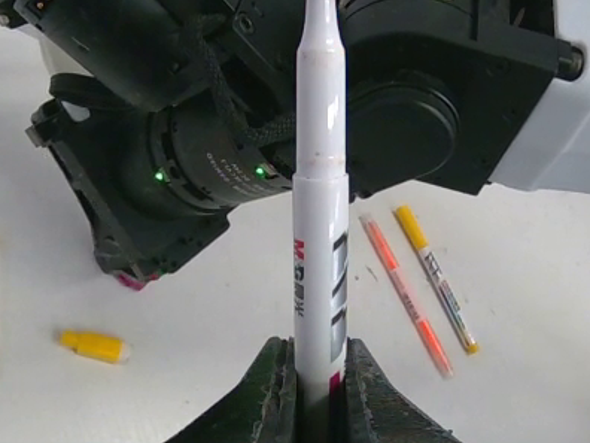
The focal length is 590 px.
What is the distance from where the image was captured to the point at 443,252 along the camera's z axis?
52.2 cm

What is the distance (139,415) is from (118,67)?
22.4cm

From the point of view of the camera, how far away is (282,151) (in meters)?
0.211

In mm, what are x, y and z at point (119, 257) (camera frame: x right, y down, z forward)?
(-103, 22, 351)

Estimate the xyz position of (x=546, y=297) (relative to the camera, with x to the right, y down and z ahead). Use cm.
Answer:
(24.6, 7.4, 55.6)

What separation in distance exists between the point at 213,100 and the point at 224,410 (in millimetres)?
141

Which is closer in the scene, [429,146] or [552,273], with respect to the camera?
[429,146]

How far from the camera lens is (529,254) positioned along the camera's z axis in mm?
575

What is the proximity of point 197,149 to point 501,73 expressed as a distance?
0.388 ft

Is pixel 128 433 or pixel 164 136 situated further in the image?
pixel 128 433

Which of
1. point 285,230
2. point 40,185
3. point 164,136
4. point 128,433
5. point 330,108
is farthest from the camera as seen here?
point 285,230

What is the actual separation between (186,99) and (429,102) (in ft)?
0.311

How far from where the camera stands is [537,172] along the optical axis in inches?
7.65

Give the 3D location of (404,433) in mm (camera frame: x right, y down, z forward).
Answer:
(16, 31, 82)

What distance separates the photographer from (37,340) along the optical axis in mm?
344

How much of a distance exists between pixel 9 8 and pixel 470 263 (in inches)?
16.06

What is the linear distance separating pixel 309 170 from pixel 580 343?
540 mm

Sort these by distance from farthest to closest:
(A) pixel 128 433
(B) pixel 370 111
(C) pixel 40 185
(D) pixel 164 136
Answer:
(C) pixel 40 185 > (A) pixel 128 433 > (D) pixel 164 136 > (B) pixel 370 111

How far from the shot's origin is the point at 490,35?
0.541 ft

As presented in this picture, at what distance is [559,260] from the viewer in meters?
0.590

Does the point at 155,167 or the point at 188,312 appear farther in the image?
the point at 188,312

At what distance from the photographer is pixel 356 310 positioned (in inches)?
17.77

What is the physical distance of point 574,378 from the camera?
52.0 centimetres
